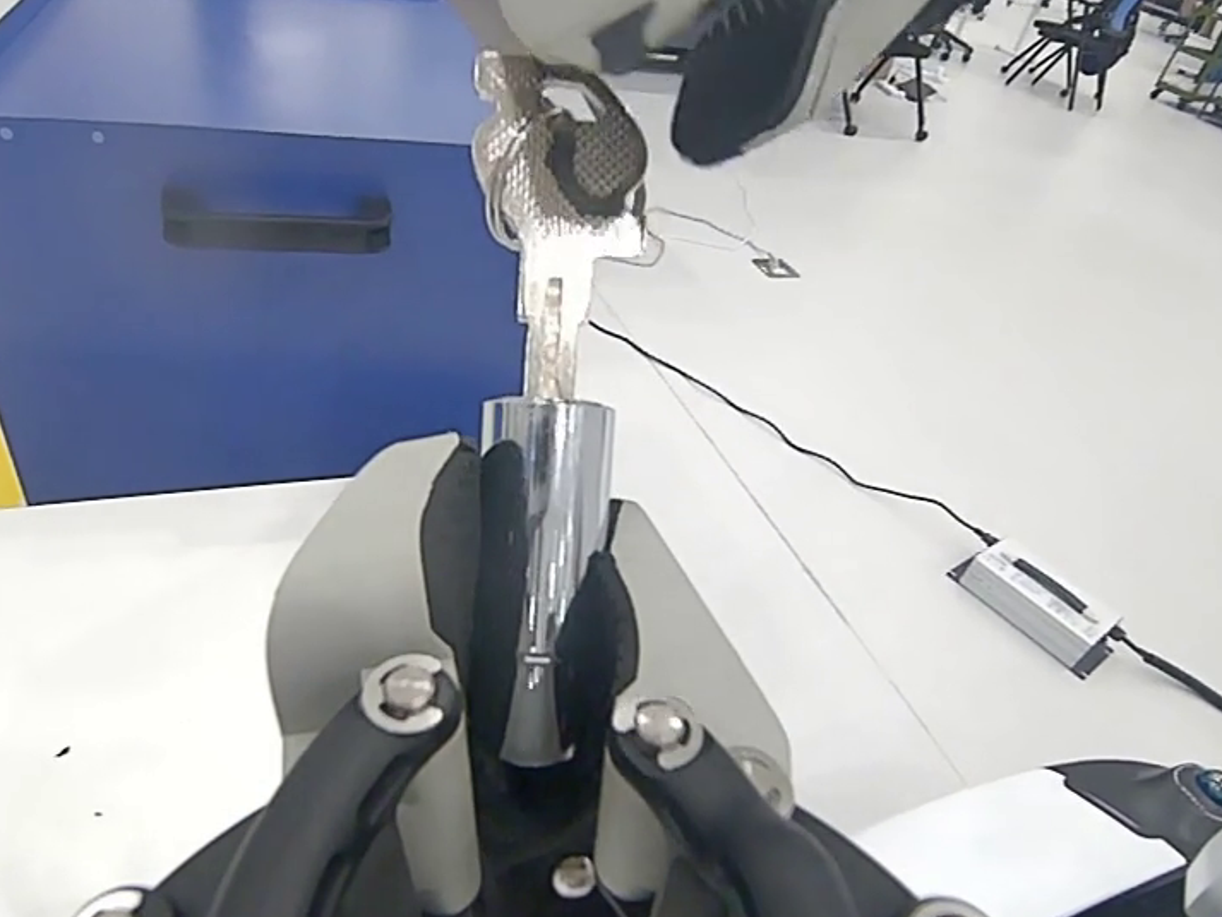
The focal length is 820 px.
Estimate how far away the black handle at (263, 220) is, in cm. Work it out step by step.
Actual size ≈ 13.8 cm
Opposite edges: (162, 215), (389, 228)
Size in the image = sqrt((389 - 162)^2 + (228 - 215)^2) = 227 px
Distance = focal length * actual size / size in the image = 820 * 13.8 / 227 = 49.9 cm
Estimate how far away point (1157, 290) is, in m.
2.99
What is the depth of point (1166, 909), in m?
0.74
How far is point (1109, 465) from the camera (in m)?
2.02
